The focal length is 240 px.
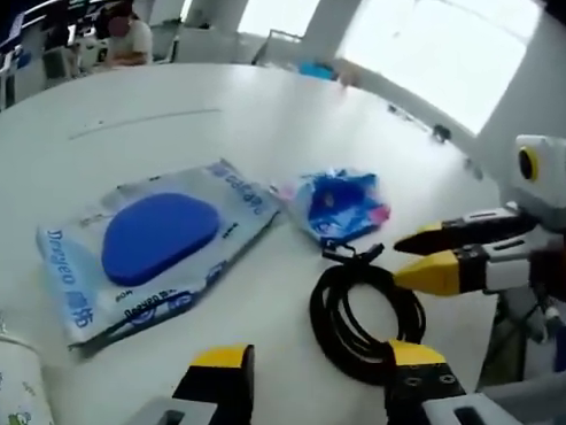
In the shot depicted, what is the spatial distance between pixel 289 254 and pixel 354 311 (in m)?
0.075

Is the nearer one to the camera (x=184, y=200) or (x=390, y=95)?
(x=184, y=200)

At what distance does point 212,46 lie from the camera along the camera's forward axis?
1.245 m

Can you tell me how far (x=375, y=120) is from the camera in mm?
788

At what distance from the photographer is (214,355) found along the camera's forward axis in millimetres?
88

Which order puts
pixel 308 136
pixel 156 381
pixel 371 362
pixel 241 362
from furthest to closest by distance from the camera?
pixel 308 136
pixel 371 362
pixel 156 381
pixel 241 362

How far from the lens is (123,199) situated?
19.0 cm

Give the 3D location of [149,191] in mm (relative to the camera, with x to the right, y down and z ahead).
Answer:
(-127, -23, 207)

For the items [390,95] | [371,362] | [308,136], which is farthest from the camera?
[390,95]

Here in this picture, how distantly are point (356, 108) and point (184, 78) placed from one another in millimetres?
608

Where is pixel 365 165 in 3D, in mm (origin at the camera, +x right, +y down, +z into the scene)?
(147, -87, 419)

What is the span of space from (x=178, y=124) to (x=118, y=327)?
0.322 meters

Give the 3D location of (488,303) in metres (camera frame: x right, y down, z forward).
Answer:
(0.289, 0.122, 0.236)

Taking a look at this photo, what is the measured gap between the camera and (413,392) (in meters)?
0.058

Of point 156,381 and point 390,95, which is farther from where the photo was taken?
point 390,95

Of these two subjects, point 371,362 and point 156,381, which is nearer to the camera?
point 156,381

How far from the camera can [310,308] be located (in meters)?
0.173

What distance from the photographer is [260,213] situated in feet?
0.737

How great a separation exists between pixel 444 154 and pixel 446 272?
0.971 m

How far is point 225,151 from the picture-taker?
0.322 meters

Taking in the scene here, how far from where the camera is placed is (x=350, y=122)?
24.85 inches

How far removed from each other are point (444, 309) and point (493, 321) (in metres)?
0.111

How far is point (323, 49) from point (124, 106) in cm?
274.8
